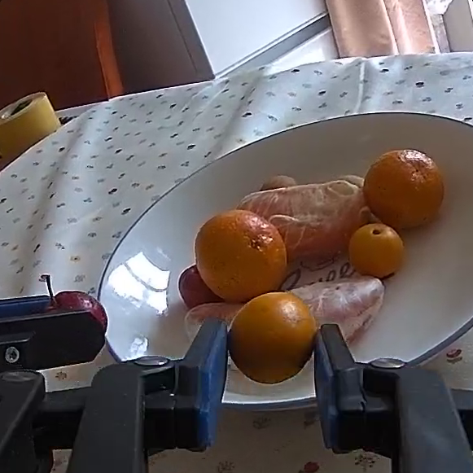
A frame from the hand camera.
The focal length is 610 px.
<question>With two side-by-side cameras at this spot, which would have the smaller pixel offset between views: the yellow tape roll or the small round orange citrus fruit @ column 404, row 182?</question>
<answer>the yellow tape roll</answer>
<question>If the image centre were the origin and the x-axis pointed right, would the white blue-rimmed ceramic plate @ column 467, row 256's x value be positive or negative?</question>
<answer>positive</answer>
<question>Suppose the yellow tape roll were placed in the small round orange citrus fruit @ column 404, row 182's spot. Would it appear larger in the camera image than it does now?</question>
<answer>yes</answer>
<question>To bring the small round orange citrus fruit @ column 404, row 182 horizontally closer to the yellow tape roll, is moving it leftward in the image the wrong way?</question>
<answer>no</answer>
<question>Is this statement true or false: the yellow tape roll is not to the right of the small round orange citrus fruit @ column 404, row 182?</question>
<answer>true</answer>
